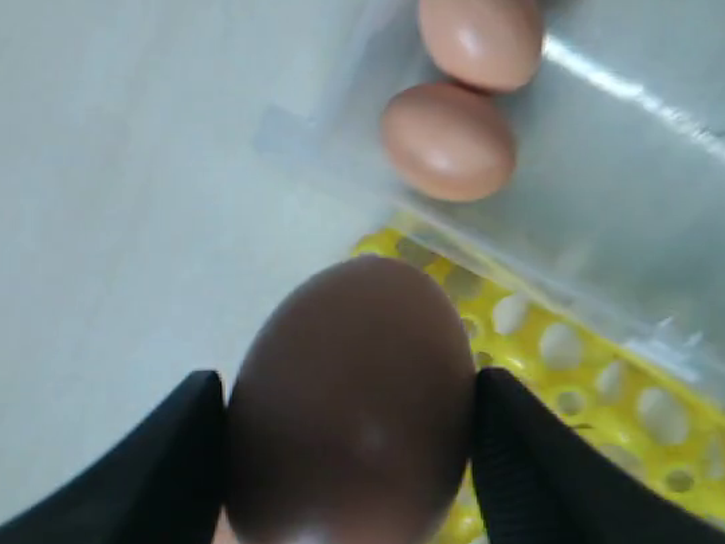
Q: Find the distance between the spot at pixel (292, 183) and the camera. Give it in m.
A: Somewhere near 0.325 m.
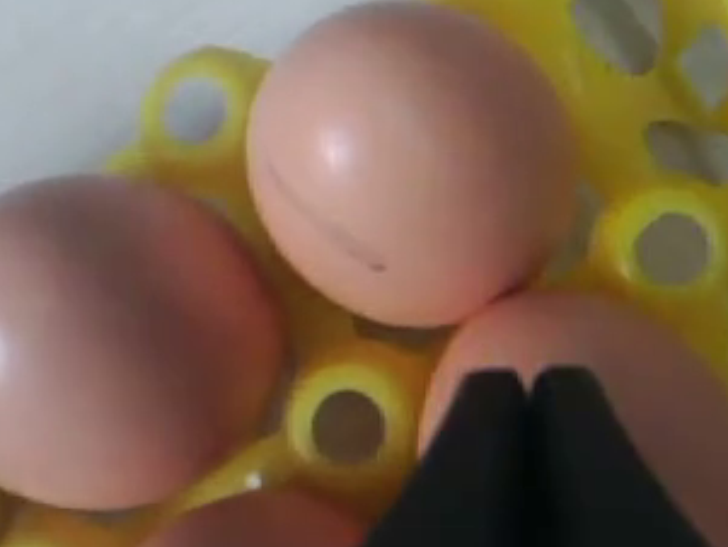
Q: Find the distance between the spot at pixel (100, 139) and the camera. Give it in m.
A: Somewhere near 0.220 m.
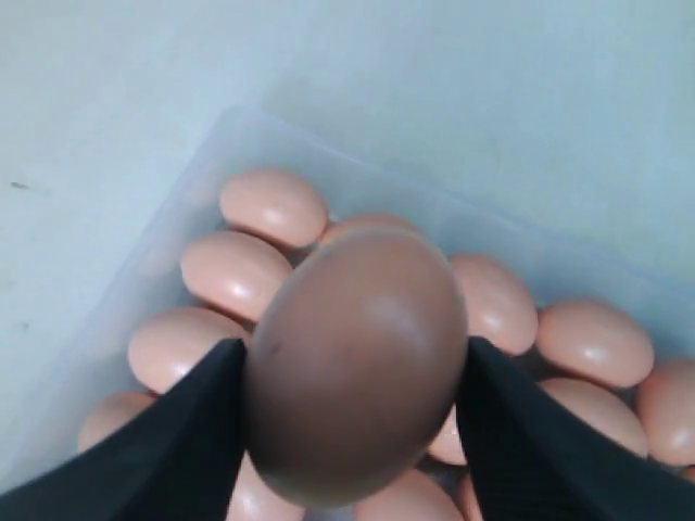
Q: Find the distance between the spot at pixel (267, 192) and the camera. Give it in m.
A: Somewhere near 0.263 m.
